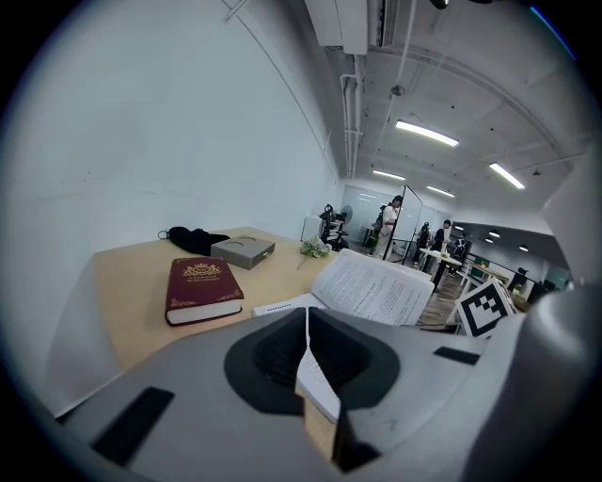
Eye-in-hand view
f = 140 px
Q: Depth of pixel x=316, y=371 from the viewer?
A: ~18 cm.
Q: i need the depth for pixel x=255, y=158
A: ~99 cm.
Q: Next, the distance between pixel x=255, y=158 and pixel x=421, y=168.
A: ~615 cm.
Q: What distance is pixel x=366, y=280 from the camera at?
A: ~34 cm.
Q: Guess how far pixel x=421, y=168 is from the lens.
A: ~413 cm.
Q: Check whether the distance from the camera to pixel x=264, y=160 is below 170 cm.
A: Yes.
